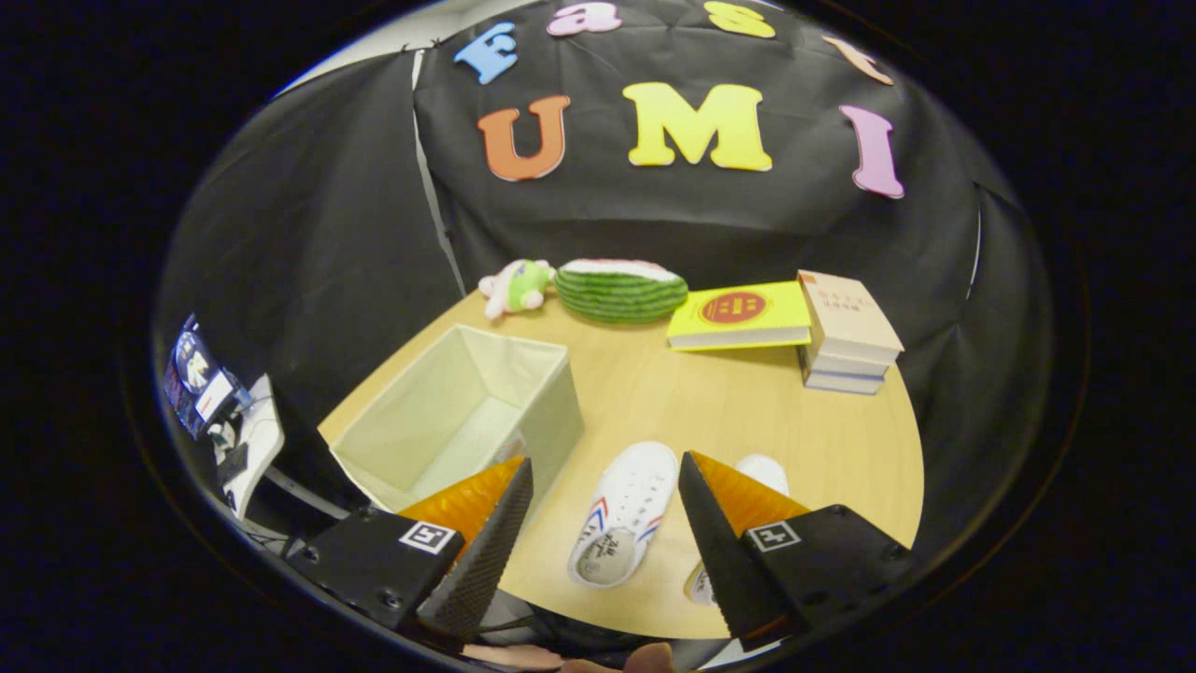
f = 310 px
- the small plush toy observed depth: 68 centimeters
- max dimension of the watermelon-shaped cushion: 28 centimeters
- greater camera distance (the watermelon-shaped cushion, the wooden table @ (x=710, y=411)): The watermelon-shaped cushion
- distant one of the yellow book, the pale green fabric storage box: The yellow book
